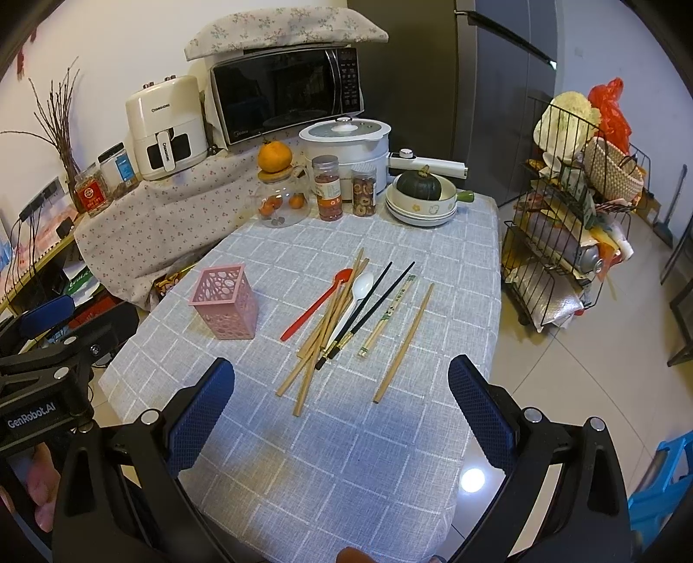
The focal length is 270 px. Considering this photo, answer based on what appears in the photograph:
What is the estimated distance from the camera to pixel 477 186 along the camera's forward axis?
2.715 feet

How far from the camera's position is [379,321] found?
0.41m

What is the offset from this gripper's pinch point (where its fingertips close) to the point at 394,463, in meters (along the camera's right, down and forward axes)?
(0.063, 0.177, 0.137)

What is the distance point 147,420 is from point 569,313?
0.83 m

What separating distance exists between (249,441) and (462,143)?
0.91 m

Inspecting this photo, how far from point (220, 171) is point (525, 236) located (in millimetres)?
878

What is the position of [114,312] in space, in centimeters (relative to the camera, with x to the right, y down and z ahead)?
(-11.0, 1.3, 9.3)

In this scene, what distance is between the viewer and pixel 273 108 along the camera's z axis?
605 millimetres

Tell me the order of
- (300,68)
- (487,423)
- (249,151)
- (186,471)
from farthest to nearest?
(249,151) → (300,68) → (186,471) → (487,423)

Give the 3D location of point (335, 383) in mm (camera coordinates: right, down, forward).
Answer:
(-9, 132, 350)

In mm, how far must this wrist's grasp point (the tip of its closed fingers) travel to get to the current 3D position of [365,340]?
270

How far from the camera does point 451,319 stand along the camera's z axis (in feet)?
1.33

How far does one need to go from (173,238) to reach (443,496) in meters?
0.89

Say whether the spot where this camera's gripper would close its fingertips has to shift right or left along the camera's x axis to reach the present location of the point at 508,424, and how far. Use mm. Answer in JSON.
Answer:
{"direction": "right", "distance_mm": 51}

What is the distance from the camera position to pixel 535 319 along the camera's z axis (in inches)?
22.84

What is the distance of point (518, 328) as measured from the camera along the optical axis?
0.65 meters

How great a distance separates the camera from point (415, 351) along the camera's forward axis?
372mm

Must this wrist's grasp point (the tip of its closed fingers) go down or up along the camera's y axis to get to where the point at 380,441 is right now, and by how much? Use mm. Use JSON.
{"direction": "down", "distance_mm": 154}

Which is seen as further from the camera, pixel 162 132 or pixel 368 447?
pixel 162 132

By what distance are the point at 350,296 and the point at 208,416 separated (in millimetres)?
373

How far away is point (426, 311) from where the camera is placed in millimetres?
420

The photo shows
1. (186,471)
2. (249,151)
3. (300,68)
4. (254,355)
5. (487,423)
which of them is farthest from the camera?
(249,151)

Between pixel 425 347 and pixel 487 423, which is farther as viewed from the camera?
pixel 425 347

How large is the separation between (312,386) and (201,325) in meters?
0.24

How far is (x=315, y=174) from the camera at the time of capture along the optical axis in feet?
1.76

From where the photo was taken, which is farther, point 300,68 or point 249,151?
point 249,151

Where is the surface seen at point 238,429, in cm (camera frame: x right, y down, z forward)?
(-14.0, 19.4, 30.7)
